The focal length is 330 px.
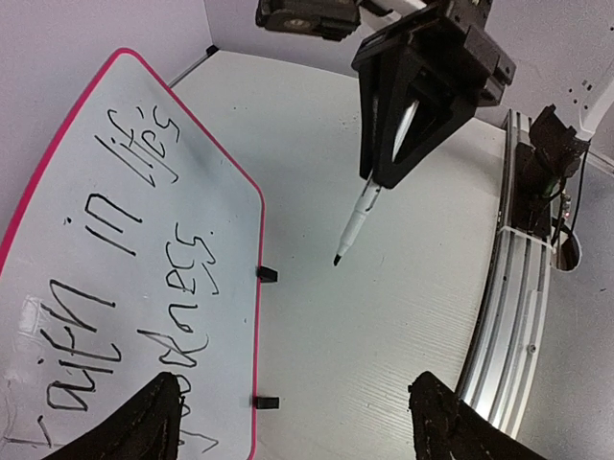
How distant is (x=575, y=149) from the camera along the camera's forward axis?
1.066 feet

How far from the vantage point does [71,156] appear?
184 mm

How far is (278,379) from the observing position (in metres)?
0.347

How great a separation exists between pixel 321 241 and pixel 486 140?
38.9cm

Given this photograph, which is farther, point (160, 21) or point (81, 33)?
point (160, 21)

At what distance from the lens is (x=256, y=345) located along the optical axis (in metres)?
0.355

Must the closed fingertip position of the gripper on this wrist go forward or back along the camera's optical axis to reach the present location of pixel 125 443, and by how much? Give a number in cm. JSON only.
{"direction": "back", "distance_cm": 3.7}

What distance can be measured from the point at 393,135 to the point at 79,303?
0.713 feet

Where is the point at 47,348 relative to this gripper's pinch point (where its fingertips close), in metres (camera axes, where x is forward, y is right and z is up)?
(0.047, -0.145, -0.020)

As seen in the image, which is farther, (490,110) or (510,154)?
(490,110)

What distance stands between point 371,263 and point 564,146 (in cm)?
31.8

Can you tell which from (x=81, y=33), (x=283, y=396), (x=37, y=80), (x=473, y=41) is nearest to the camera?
(x=473, y=41)

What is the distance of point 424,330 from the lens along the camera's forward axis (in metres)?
0.368

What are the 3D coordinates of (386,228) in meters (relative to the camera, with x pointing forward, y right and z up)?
(0.446, 0.122, -0.006)

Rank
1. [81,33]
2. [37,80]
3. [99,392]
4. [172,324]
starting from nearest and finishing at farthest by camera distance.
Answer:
[99,392], [172,324], [37,80], [81,33]

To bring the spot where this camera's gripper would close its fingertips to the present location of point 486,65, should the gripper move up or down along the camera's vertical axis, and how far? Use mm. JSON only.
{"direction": "up", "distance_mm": 138}

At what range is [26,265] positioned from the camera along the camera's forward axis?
0.141m

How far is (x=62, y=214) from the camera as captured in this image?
172 mm

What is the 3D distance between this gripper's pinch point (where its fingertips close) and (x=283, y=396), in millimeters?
282

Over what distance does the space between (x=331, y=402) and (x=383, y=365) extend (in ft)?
0.242

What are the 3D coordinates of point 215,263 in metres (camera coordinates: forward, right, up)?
(0.321, -0.084, -0.039)

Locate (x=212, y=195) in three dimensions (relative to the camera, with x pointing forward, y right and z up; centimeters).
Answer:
(34.3, -9.2, 3.2)

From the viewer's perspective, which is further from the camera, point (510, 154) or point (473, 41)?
point (510, 154)

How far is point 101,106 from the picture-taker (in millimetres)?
213

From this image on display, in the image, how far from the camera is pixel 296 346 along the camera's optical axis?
1.206 ft

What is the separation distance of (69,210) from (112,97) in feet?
0.349

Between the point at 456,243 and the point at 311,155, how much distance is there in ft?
0.871
